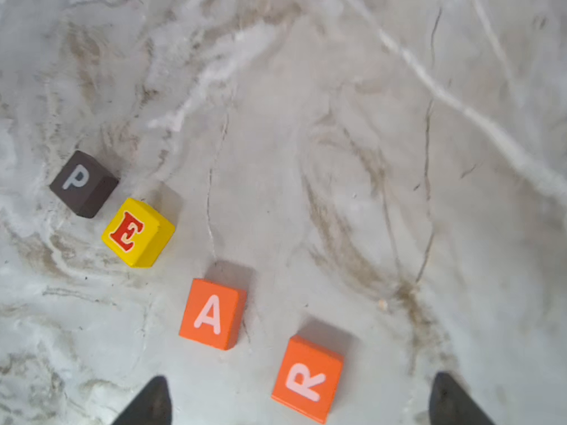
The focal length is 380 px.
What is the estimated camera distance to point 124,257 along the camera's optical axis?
8.84 inches

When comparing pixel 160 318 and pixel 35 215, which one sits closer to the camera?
pixel 160 318

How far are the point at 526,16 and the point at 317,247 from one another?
18.1 cm

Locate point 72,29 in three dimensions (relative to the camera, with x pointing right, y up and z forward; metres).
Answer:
(-0.161, 0.131, 0.286)

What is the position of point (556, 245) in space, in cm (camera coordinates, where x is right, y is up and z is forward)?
(14.2, -1.6, 19.1)

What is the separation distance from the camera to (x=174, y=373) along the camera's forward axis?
22.7 centimetres

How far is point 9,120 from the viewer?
285 millimetres

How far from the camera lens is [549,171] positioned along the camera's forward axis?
7.74 inches

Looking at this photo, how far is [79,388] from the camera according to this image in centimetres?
23.9

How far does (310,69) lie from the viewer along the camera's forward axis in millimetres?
237

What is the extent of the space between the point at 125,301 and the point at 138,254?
3.6 cm

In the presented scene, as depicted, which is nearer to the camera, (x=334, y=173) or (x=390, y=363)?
(x=390, y=363)

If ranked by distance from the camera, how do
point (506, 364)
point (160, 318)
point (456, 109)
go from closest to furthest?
point (506, 364) < point (456, 109) < point (160, 318)

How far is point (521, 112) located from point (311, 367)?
175mm

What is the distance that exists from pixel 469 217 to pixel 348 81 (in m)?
0.105

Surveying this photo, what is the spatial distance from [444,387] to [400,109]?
0.544ft

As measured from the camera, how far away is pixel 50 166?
270 millimetres

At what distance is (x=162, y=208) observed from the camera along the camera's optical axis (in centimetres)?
24.6

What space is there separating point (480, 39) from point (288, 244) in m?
0.164

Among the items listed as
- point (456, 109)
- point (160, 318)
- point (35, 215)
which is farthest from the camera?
point (35, 215)

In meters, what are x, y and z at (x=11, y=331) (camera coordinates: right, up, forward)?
(-0.172, -0.069, 0.255)

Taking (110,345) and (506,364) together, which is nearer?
(506,364)

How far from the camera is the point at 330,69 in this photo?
23.4cm
